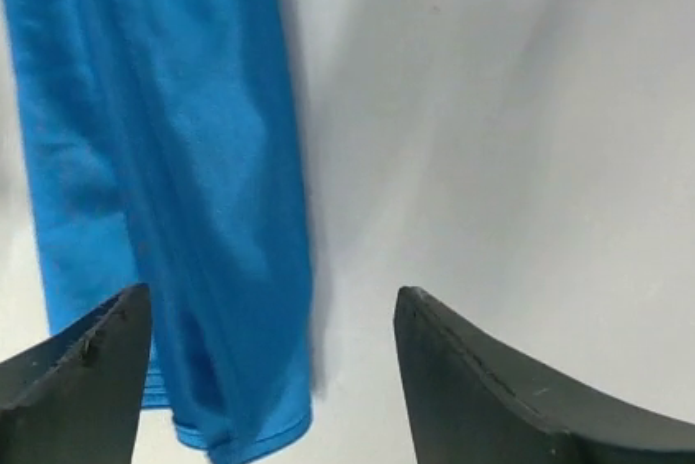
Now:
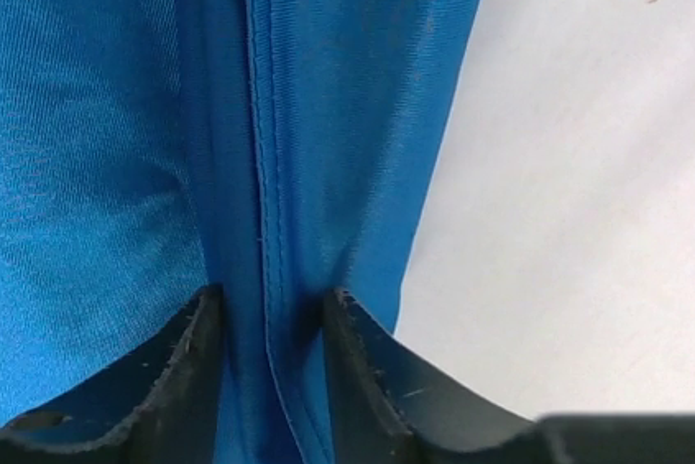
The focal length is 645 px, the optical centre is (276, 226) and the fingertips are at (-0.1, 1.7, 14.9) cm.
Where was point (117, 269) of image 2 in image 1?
[112, 258]
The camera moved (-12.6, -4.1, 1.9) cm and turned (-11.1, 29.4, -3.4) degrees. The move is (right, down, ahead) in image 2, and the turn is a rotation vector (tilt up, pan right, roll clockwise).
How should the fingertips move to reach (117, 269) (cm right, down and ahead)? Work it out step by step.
In image 1: (112, 258)
Lens distortion: small
With the camera's turn undone = (112, 258) rotated by (11.1, -29.4, 3.4) degrees = (-344, 93)
Parallax in x = -344 − 117 = -461 px
Pixels from centre = -344 − 276 = -620 px
Depth = (focal length × move right − pixels from centre × move ahead) ÷ parallax = (645 × (-12.6) − (-620) × 1.9) ÷ (-461) = (-8127 − (-1178)) ÷ (-461) = -6949 ÷ (-461) = 15.1 cm
Right of the camera = (x − centre x) × depth ÷ focal length = (117 − 276) × 15.1 ÷ 645 = -3.7 cm
Down from the camera = (y − centre y) × depth ÷ focal length = (269 − 226) × 15.1 ÷ 645 = 1.0 cm
Offset = (right, down, depth) − fingertips = (-3.7, 1.0, 15.1) − (-0.1, 1.7, 14.9) = (-3.6, -0.7, 0.2) cm
Between the fingers? maybe
